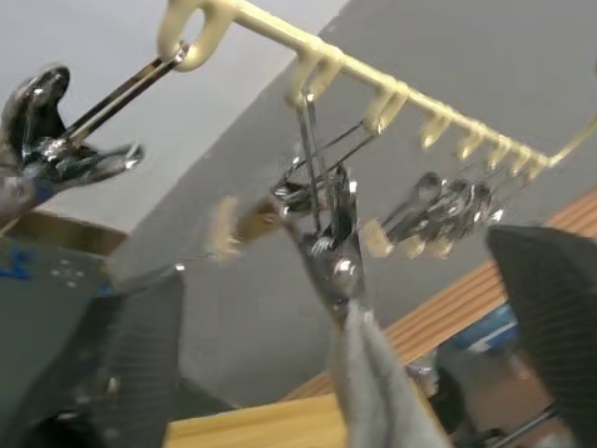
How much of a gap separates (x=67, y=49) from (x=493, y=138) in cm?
80.9

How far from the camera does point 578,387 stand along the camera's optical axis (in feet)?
0.252

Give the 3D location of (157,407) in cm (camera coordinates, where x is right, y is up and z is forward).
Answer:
(-2.5, -3.3, 8.7)

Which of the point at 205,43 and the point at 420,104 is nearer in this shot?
the point at 205,43

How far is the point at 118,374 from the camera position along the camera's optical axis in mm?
78

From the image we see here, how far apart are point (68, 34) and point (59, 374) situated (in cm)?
90.4

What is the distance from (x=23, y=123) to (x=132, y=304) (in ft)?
0.346

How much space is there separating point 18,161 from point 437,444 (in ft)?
0.514

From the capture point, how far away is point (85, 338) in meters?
0.083

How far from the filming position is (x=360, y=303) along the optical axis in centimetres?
14.0

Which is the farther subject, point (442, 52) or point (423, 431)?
point (442, 52)

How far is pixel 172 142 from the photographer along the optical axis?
42.05 inches

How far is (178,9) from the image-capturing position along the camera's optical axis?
0.142 m

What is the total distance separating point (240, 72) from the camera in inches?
38.97

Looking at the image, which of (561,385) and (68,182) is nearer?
(561,385)

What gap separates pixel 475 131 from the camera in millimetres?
284

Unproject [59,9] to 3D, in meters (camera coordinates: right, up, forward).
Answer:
(-0.386, 0.347, 0.799)

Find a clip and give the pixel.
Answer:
(326, 230)
